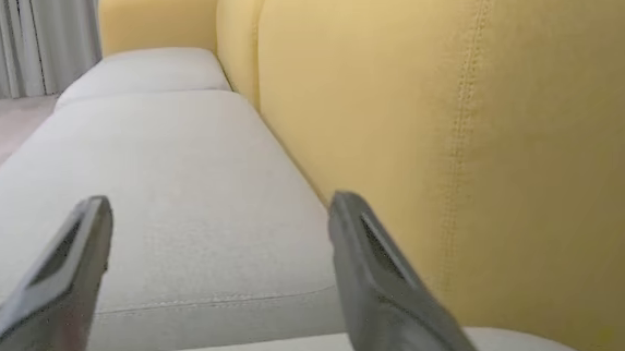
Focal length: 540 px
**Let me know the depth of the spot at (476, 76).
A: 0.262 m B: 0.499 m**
B: 0.499 m

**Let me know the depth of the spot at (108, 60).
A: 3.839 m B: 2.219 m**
B: 2.219 m

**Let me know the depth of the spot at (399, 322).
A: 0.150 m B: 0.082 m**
B: 0.082 m

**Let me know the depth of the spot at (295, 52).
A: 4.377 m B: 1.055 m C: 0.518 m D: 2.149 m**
B: 1.055 m

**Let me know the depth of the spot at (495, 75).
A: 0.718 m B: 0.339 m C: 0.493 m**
C: 0.493 m

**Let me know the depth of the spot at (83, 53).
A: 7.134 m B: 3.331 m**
B: 3.331 m

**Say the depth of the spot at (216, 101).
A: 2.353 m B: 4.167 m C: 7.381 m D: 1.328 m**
D: 1.328 m

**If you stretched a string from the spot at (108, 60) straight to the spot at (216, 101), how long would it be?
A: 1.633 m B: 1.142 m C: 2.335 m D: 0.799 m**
B: 1.142 m

